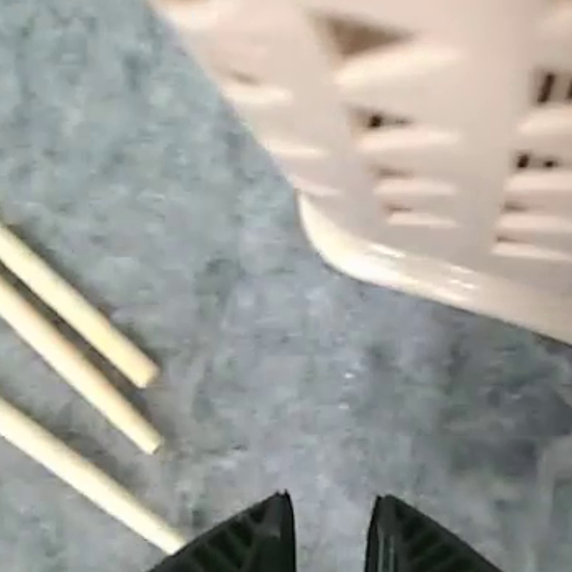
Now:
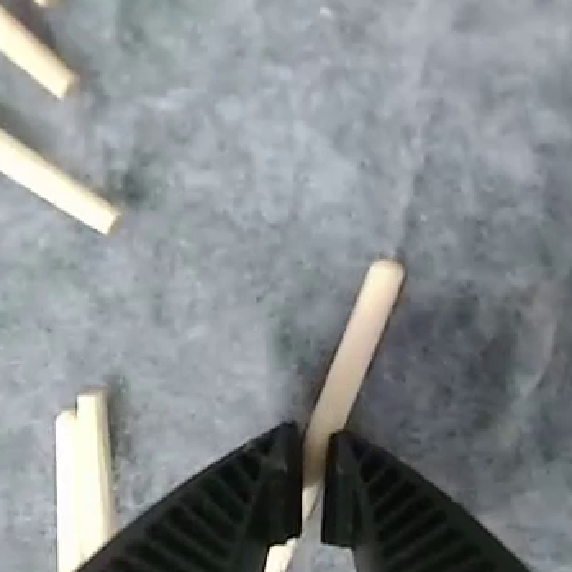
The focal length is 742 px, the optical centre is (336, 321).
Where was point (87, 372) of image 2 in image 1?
out of view
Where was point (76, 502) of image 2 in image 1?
out of view
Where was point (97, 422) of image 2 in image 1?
out of view
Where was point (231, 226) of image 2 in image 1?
hidden
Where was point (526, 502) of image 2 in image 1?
out of view
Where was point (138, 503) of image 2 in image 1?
out of view
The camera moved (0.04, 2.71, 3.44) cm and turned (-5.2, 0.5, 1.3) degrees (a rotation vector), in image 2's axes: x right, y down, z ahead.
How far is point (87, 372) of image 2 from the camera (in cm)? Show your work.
Same point in image 1: out of view, so can't triangulate
Depth ≈ 13.0 cm
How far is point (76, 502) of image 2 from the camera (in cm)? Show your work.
Same point in image 1: out of view, so can't triangulate
Depth ≈ 13.4 cm
